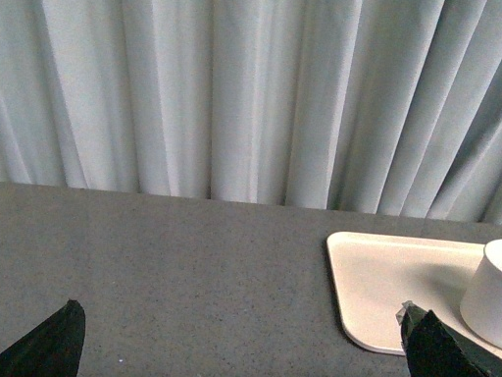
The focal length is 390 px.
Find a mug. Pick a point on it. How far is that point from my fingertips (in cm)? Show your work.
Where the fingertips would meet: pixel (238, 316), depth ≈ 10.2 cm
Mug: pixel (489, 305), depth ≈ 38.6 cm
Forward = object depth − fingertip depth = 38.6 − 10.2 = 28.4 cm
Right of the fingertips ≈ 27.6 cm
Down from the fingertips ≈ 5.1 cm
Distance = √(forward² + right² + down²) = √(28.4² + 27.6² + 5.1²) = 39.9 cm
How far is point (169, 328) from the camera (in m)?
0.429
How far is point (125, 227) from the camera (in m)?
0.627
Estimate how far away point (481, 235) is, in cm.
61.9
